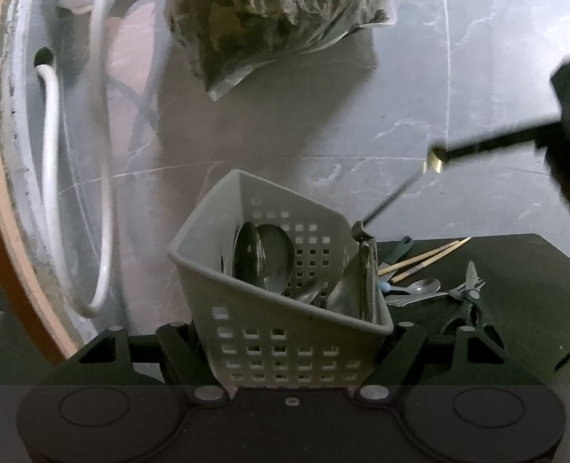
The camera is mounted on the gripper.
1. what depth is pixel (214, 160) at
0.379 meters
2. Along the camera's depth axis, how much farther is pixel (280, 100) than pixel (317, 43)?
0.112 meters
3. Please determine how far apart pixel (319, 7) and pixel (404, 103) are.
0.215 meters
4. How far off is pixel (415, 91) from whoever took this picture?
0.343 meters
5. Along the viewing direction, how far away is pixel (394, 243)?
0.432 meters
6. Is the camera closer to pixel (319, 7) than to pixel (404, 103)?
yes
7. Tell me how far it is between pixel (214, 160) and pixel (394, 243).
0.306 meters
